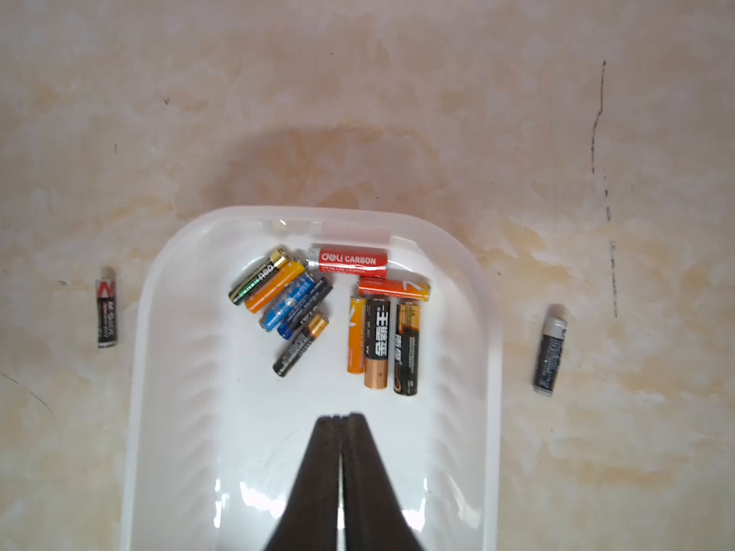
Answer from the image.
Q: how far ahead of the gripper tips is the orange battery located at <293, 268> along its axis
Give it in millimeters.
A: 118 mm
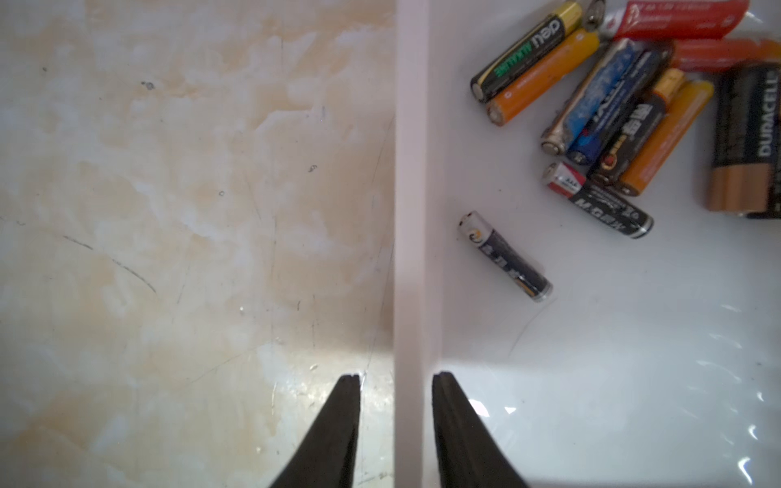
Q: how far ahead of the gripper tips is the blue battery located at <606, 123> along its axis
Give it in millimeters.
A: 48 mm
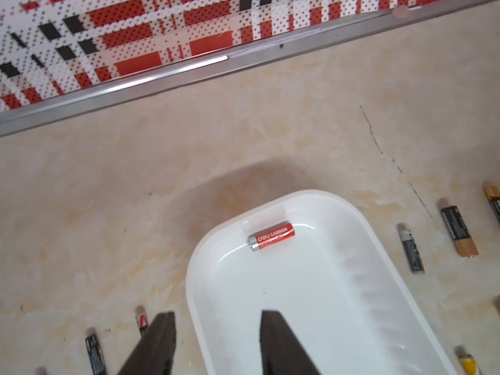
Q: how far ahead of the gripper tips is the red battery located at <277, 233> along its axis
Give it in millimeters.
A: 158 mm
